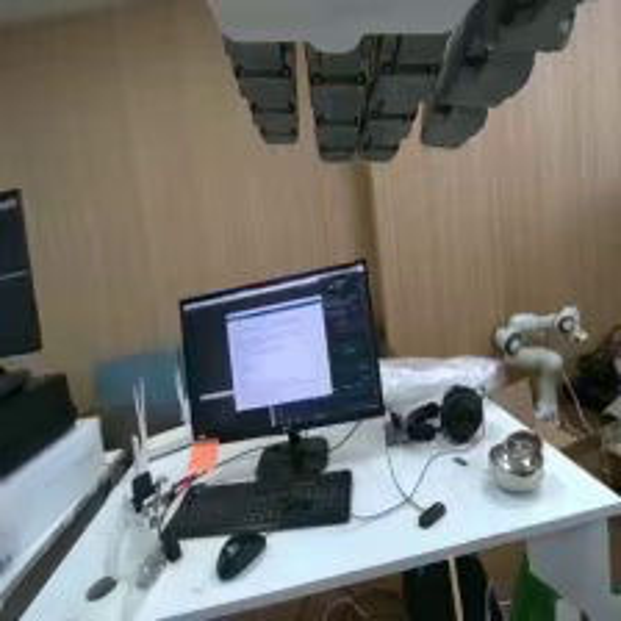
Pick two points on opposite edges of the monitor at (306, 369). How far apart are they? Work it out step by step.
Physical span ≈ 53.0 cm
Edges: (186, 383), (376, 362)
Span in pixels = √((376 − 186)² + (383 − 362)²) = 191 px
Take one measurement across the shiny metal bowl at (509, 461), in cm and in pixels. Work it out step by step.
Physical span ≈ 10.5 cm
Edges: (489, 461), (541, 461)
Span in pixels = 541 − 489 = 52 px
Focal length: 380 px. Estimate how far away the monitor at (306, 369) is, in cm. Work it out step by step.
Depth = focal length × physical span / span in pixels = 380 × 53.0 / 191 = 105.4 cm
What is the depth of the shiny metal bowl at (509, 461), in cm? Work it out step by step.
Depth = focal length × physical span / span in pixels = 380 × 10.5 / 52 = 76.7 cm
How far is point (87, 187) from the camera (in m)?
2.588
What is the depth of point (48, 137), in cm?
255.4
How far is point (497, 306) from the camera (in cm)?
261.3
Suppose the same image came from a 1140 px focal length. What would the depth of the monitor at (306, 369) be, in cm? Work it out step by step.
Depth = focal length × physical span / span in pixels = 1140 × 53.0 / 191 = 316.3 cm
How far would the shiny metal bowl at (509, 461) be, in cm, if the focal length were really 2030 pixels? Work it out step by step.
Depth = focal length × physical span / span in pixels = 2030 × 10.5 / 52 = 409.9 cm
